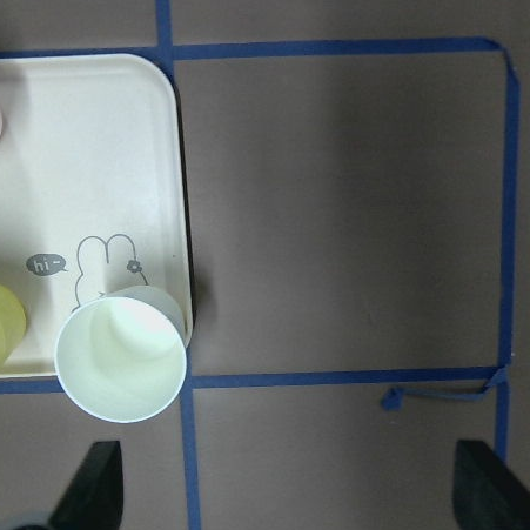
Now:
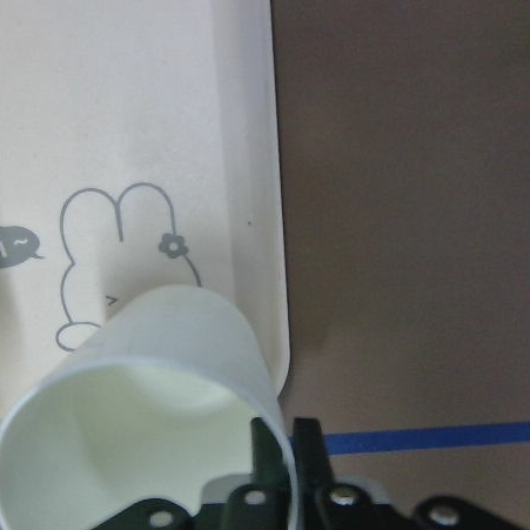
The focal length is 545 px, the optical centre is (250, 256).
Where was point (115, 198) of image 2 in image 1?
[105, 241]
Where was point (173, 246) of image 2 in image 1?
[134, 266]
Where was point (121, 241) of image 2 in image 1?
[108, 263]
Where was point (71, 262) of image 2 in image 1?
[81, 273]
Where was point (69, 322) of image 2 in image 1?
[79, 306]
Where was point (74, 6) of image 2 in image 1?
[89, 149]
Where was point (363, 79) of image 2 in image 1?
[231, 185]
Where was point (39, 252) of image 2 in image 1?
[65, 267]
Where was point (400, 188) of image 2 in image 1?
[252, 239]
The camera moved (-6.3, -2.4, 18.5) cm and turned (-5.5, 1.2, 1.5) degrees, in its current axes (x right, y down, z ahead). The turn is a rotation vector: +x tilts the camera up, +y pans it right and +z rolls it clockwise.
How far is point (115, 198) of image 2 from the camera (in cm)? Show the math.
Match in image 1: (105, 241)
Lens distortion: small
With the camera's turn undone = (105, 241) rotated by (5.5, -1.2, -1.5) degrees = (91, 192)
Parallax in x = 91 - 115 = -24 px
Pixels from centre = 91 - 250 = -159 px
Depth = (focal length · move right - pixels from centre · move ahead) / parallax = (545 · (-6.3) - (-159) · 18.5) / (-24) = (-3433.5 - (-2941.5)) / (-24) = -492 / (-24) = 20.5 cm
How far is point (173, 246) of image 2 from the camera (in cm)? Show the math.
Match in image 1: (134, 266)
Lens distortion: small
With the camera's turn undone = (134, 266) rotated by (5.5, -1.2, -1.5) degrees = (121, 217)
Parallax in x = 121 - 173 = -52 px
Pixels from centre = 121 - 250 = -129 px
Depth = (focal length · move right - pixels from centre · move ahead) / parallax = (545 · (-6.3) - (-129) · 18.5) / (-52) = (-3433.5 - (-2386.5)) / (-52) = -1047 / (-52) = 20.1 cm
